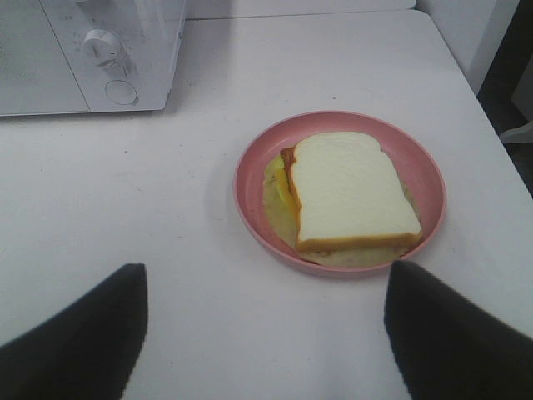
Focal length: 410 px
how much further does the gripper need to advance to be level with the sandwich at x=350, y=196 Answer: 25.2 cm
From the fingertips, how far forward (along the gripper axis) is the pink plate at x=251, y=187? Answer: 31.0 cm
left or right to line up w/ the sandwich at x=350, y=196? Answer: right
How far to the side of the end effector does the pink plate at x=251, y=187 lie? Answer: left 1.0 cm
